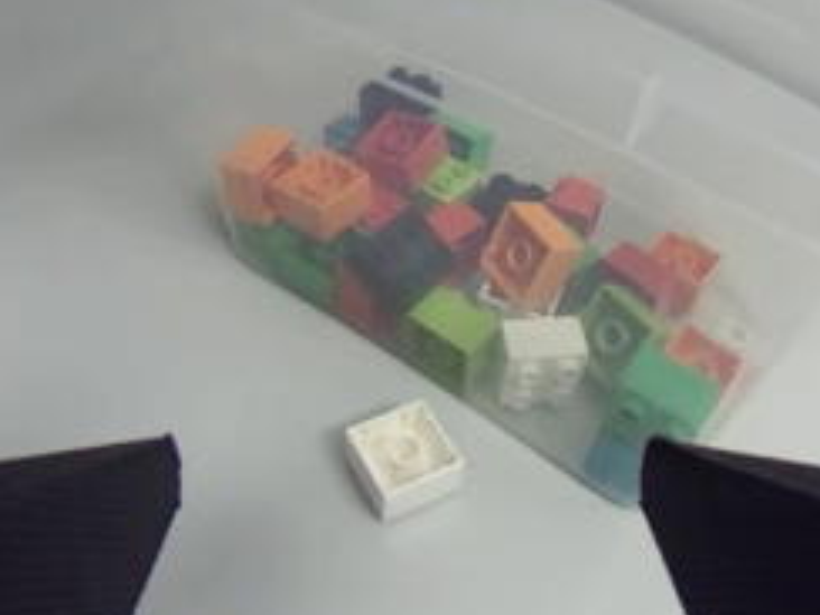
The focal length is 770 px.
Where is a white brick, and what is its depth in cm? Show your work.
Location: (401, 465)
Opposite edges: (380, 412), (427, 505)
Apparent size = sqrt((427 - 380)^2 + (505 - 412)^2) = 104 px
True size ≈ 3.8 cm
Distance = focal length * true size / apparent size = 770 * 3.8 / 104 = 28.1 cm
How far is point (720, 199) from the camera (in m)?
0.16
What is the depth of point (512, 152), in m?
0.20
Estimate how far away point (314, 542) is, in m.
0.26
